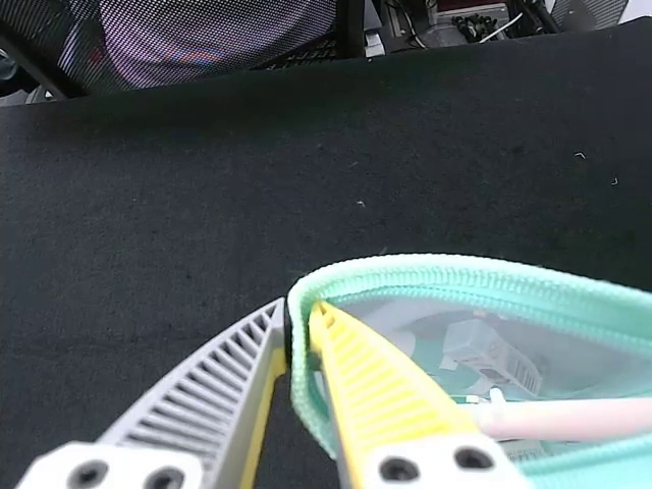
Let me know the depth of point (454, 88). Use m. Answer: Approx. 0.344 m.
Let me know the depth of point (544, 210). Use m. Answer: Approx. 0.301 m.
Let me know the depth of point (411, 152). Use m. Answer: Approx. 0.328 m.
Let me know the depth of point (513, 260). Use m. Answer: Approx. 0.291 m.
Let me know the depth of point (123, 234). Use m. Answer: Approx. 0.327 m.
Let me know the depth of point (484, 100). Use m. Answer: Approx. 0.337 m.
